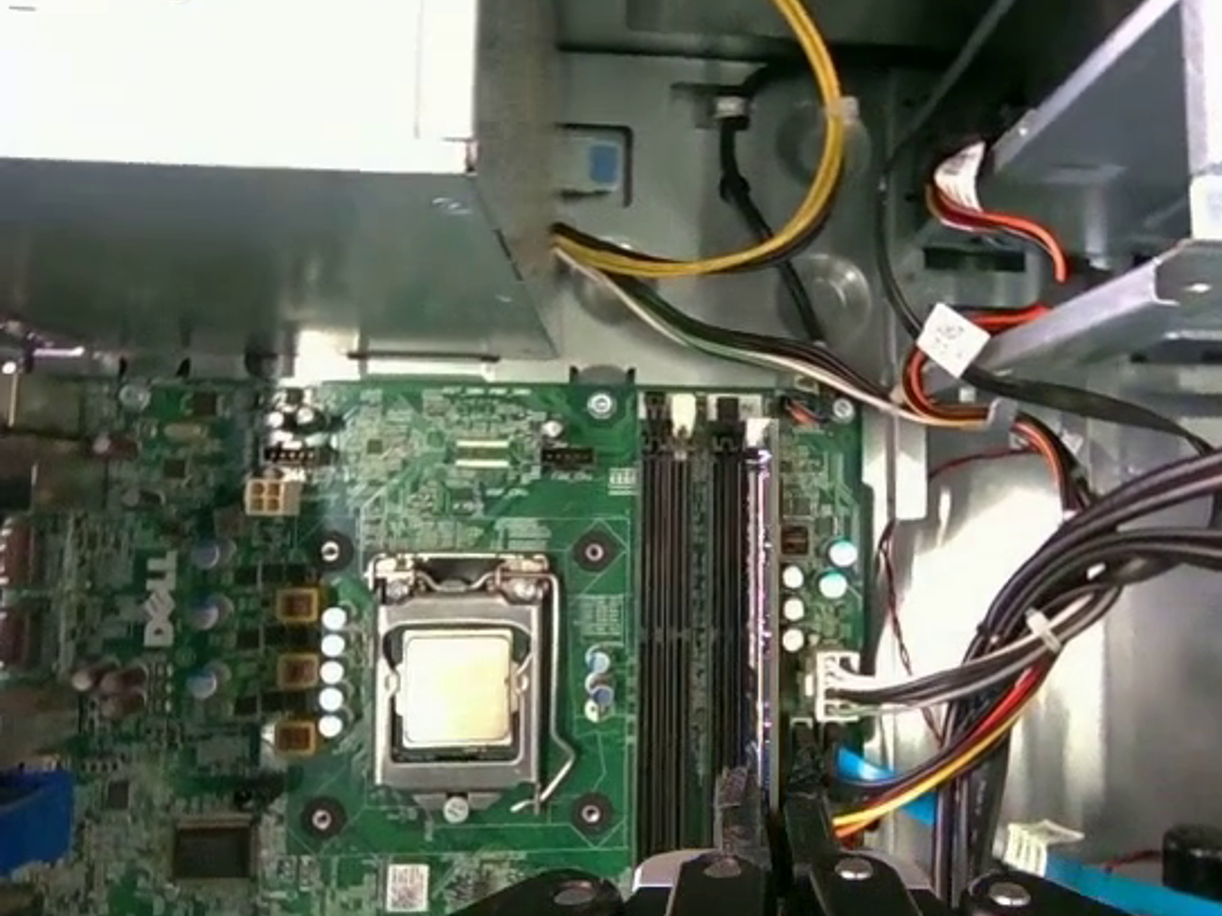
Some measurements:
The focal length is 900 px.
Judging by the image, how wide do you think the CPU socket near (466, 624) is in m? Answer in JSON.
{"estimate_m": 0.047}
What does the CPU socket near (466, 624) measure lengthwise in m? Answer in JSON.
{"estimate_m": 0.066}
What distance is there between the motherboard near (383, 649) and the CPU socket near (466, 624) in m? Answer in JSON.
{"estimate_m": 0.023}
